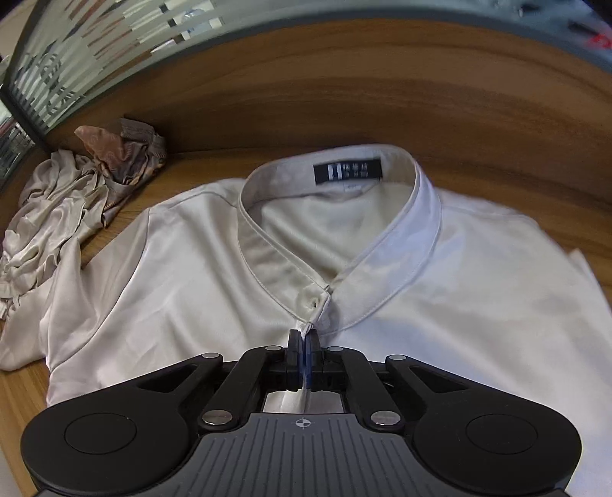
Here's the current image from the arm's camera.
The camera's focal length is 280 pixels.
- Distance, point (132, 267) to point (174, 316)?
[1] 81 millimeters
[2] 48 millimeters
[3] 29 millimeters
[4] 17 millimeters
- 1
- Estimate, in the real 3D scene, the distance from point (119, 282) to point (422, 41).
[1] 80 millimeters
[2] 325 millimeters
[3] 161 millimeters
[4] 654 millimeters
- 2
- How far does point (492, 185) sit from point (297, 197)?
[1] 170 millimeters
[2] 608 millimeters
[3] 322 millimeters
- 1
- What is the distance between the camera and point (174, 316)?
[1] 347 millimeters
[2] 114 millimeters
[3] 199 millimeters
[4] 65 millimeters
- 3
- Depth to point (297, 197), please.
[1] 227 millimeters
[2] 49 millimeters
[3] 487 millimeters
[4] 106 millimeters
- 1
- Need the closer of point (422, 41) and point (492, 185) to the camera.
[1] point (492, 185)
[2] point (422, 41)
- 2
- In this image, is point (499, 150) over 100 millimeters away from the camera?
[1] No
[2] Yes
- 2
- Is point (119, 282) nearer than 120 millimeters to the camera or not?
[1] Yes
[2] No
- 2
